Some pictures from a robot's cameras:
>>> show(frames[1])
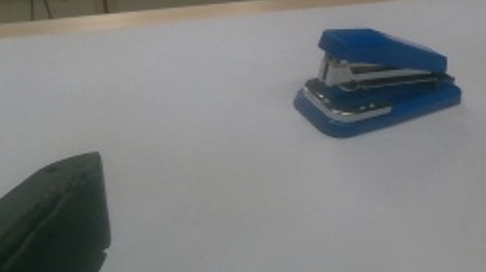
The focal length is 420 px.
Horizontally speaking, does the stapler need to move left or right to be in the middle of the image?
left
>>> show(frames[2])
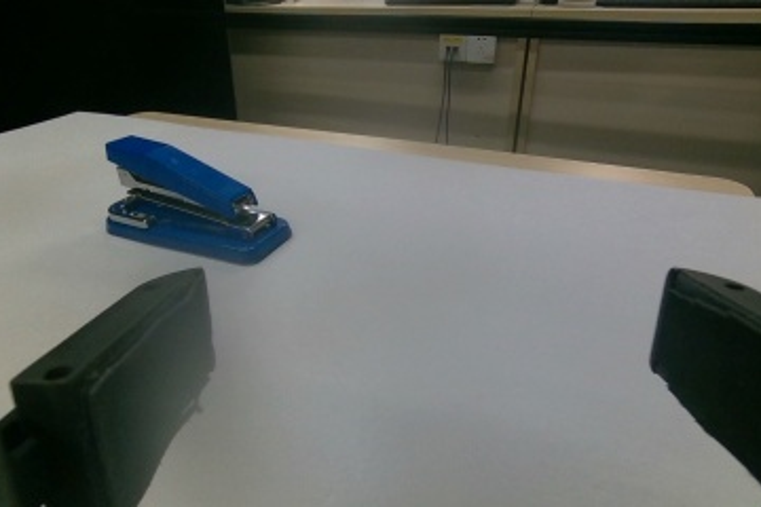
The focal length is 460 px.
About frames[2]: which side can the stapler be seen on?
left
